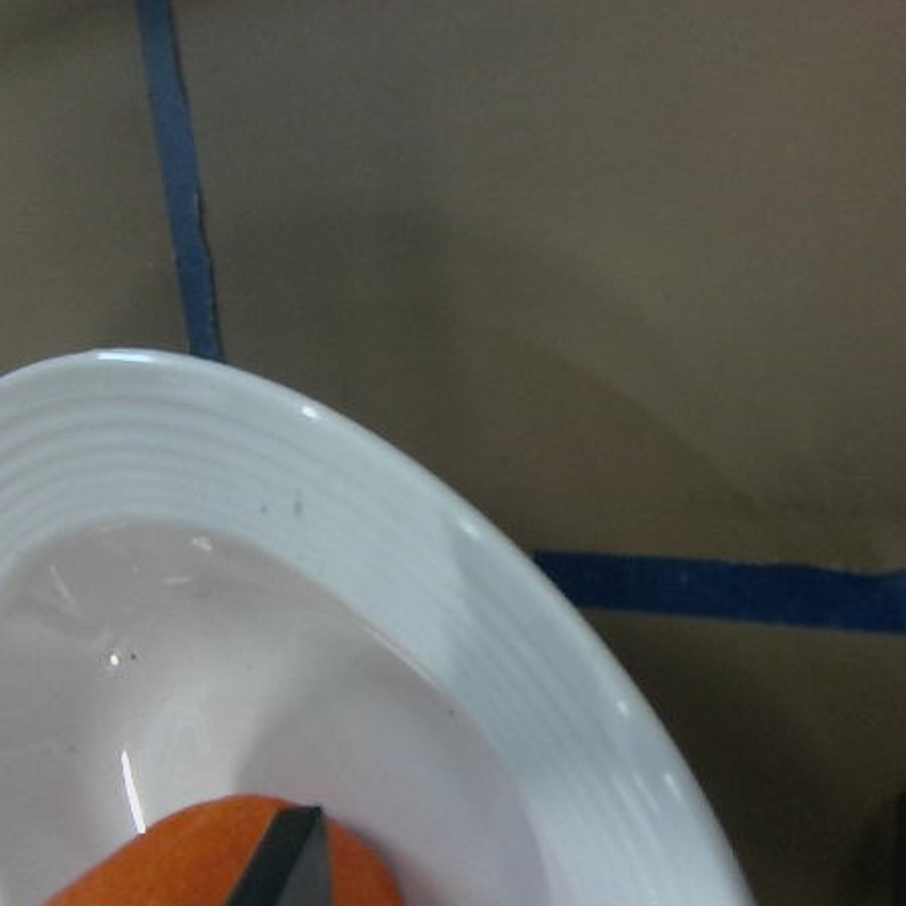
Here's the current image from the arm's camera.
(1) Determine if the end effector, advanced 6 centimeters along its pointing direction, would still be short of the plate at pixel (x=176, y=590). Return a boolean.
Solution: False
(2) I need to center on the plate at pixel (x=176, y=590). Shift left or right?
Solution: left
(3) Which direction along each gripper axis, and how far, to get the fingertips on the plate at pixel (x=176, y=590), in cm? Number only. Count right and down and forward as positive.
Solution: [-8.3, -3.4, 2.9]
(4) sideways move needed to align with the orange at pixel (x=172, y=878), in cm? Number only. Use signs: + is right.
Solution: -7.3
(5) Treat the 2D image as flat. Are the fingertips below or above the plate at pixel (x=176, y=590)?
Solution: Below
